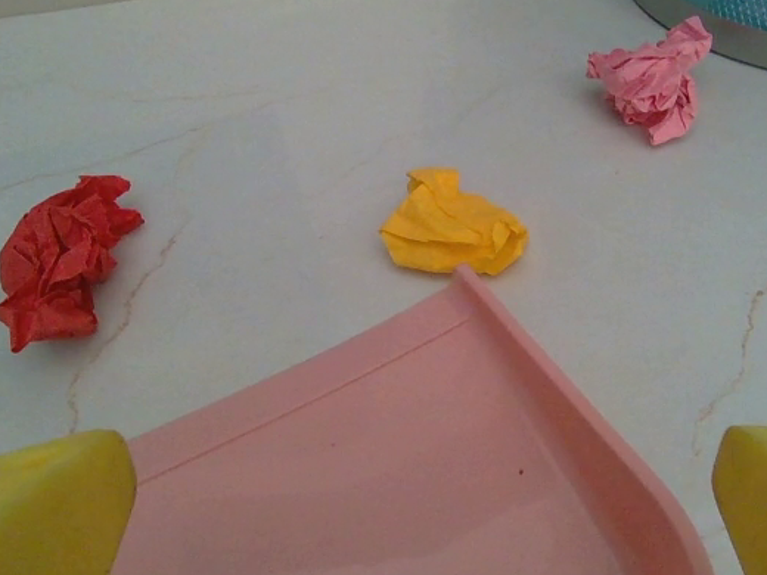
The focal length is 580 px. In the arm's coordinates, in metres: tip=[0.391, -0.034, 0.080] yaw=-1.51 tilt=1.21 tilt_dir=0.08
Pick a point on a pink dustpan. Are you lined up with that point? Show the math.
Pink dustpan: pixel (427, 460)
Where the gripper would land if it went straight down: (437, 571)
Gap right in the picture: about -0.002 m
Gap up in the picture: about 0.027 m
Picture right, in the arm's axes = (cos(yaw), sin(yaw)) = (cos(-1.51), sin(-1.51)) = (0.061, -0.998)
Picture up, in the arm's axes = (-sin(yaw), cos(yaw)) = (0.998, 0.061)
Move = gap right * picture right + gap up * picture up = -0.002 * (0.061, -0.998) + 0.027 * (0.998, 0.061) = (0.027, 0.004) m
Goal = tip + move = (0.391, -0.034) + (0.027, 0.004) = (0.418, -0.030) m
Distance to move = sqrt(0.027^2 + 0.004^2) = 0.027 m
Lined up (within 0.02 m)? 0.027 >= 0.02, so no
